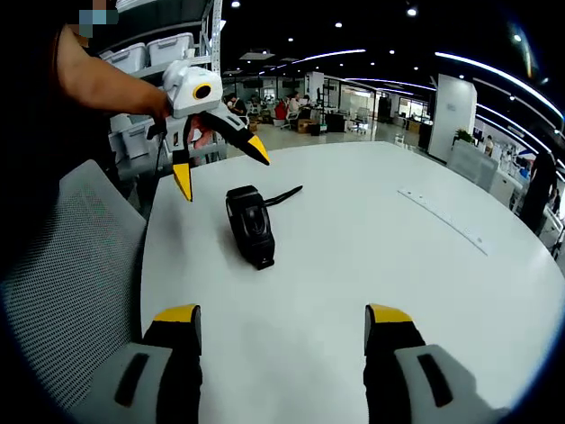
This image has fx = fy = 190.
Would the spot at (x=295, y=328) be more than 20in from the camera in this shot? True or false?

False

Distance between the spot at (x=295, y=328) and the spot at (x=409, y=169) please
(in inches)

Roughly 26.6in.

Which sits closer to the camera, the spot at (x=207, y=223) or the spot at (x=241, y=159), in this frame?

The spot at (x=207, y=223), it seems.

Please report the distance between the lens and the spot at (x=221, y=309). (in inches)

It's about 7.4in away.

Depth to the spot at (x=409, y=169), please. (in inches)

Close to 22.9in.

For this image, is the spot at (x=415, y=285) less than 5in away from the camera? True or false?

False

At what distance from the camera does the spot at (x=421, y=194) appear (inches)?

Roughly 16.4in from the viewpoint.

